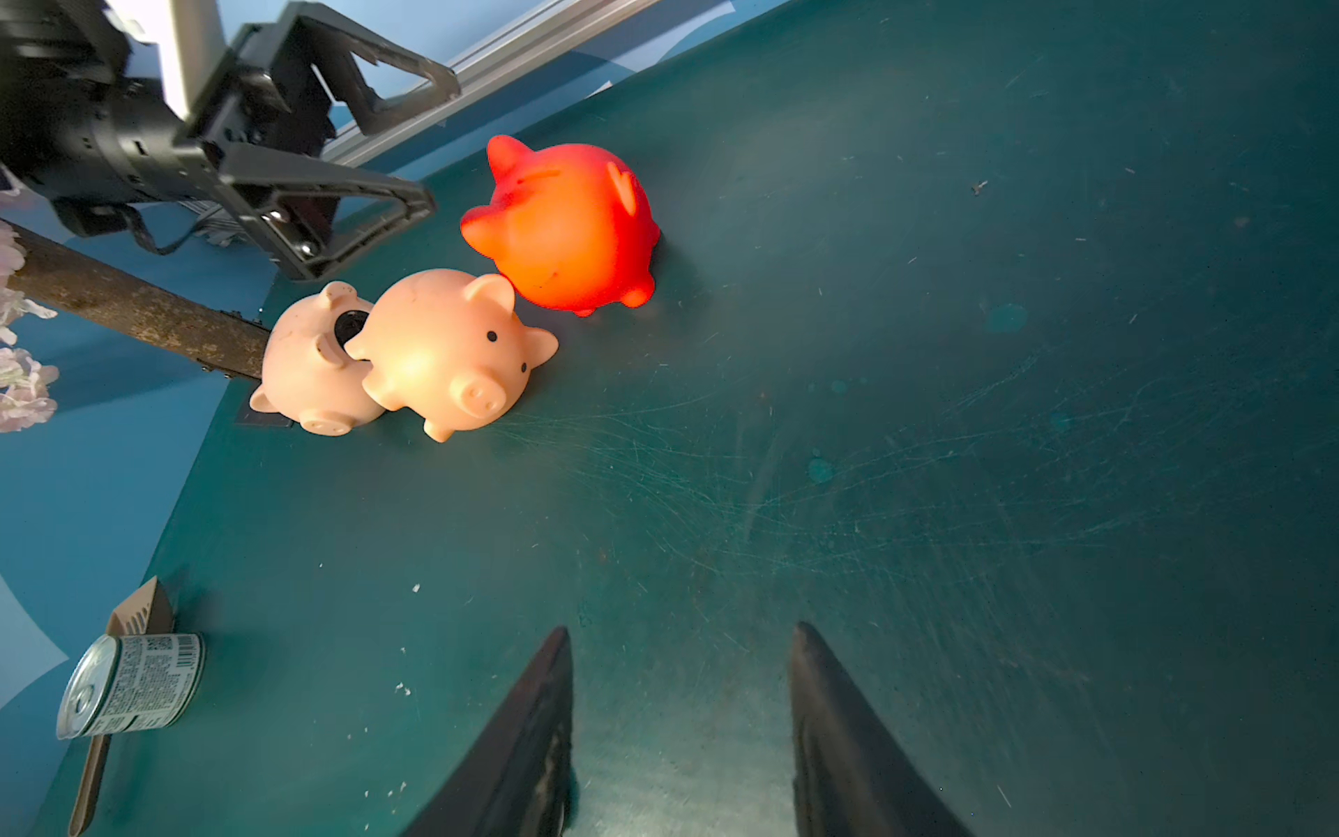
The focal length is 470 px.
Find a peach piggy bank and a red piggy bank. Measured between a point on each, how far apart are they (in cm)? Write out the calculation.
Peach piggy bank: at (448, 344), depth ≈ 31.3 cm
Red piggy bank: at (569, 234), depth ≈ 30.5 cm
Difference across the image ≈ 10.5 cm
Depth difference = 31.3 - 30.5 = 0.8 cm
Distance = sqrt(difference across the image^2 + depth difference^2) = sqrt(10.5^2 + 0.8^2) = 10.5 cm
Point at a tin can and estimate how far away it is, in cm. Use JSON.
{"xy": [137, 675], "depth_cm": 41.4}
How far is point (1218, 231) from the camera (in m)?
0.214
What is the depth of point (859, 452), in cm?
25.0
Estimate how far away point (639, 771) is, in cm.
24.1
